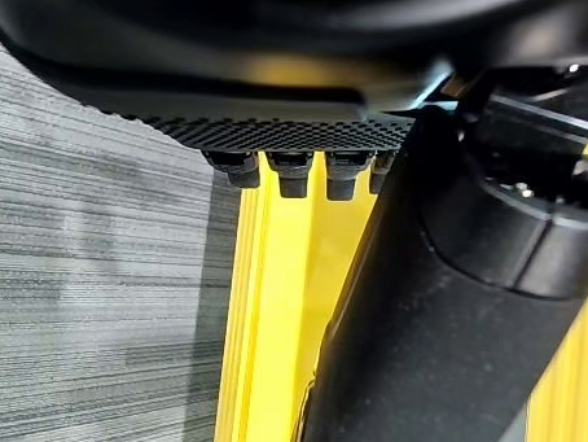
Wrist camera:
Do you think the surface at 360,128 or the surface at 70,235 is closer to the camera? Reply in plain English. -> The surface at 360,128 is closer.
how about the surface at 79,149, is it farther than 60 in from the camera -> no
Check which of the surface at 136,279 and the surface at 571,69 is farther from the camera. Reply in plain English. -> Looks like the surface at 136,279.
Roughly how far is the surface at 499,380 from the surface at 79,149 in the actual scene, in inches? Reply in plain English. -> Around 25.0 in, point to point.
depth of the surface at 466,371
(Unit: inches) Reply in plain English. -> Roughly 2.7 in.
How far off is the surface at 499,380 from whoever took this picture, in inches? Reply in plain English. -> About 2.6 in from the camera.
